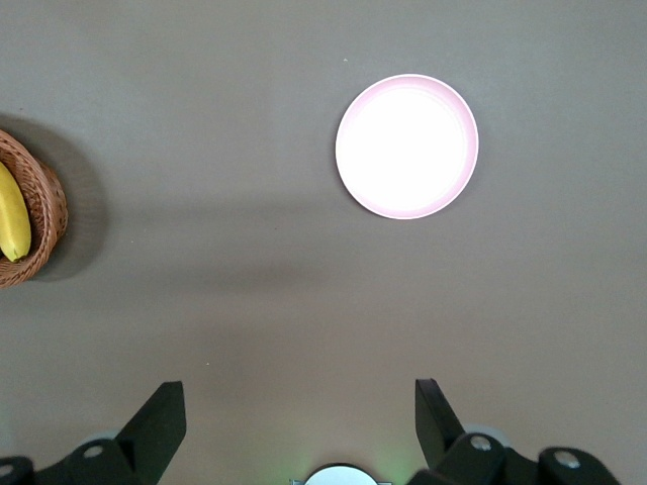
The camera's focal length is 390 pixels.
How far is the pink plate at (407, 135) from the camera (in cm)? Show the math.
Physical size ~ 19.9 cm
Opposite edges: (406, 74), (406, 218)
Size in pixels = 218 - 74 = 144 px
Distance from the camera = focal length * physical size / size in pixels = 390 * 19.9 / 144 = 53.9 cm
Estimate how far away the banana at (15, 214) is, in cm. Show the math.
Physical size ~ 11.9 cm
Opposite edges: (15, 181), (15, 261)
Size in pixels = 261 - 181 = 80 px
Distance from the camera = focal length * physical size / size in pixels = 390 * 11.9 / 80 = 58.0 cm
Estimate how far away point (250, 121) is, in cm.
56.6
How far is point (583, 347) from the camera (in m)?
0.626
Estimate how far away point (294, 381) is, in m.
0.664
